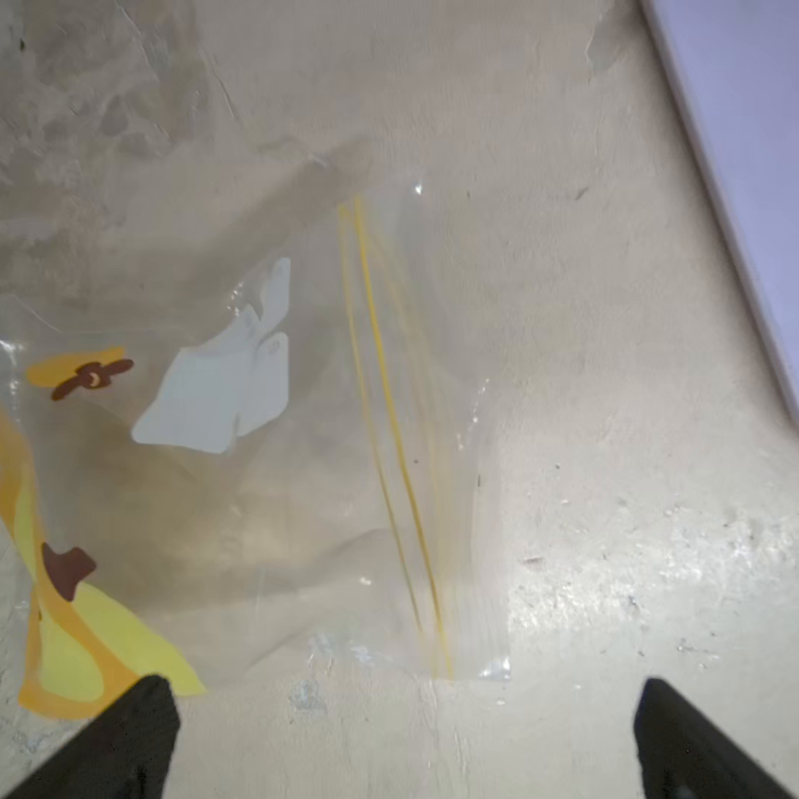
Prompt: Is the tray seen at (794, 320) to the gripper's left or to its right? Tell me briefly.
Response: Going by the photo, right.

Prompt: Tell me the up/down offset of the tray seen at (794, 320) relative to the end effector's line of sight in the wrist image. Tell me briefly.
Response: About 1.6 in up.

Prompt: Distance the end effector must still advance to draw level with the tray seen at (794, 320)? Tell me briefly.
Response: 4.5 in.

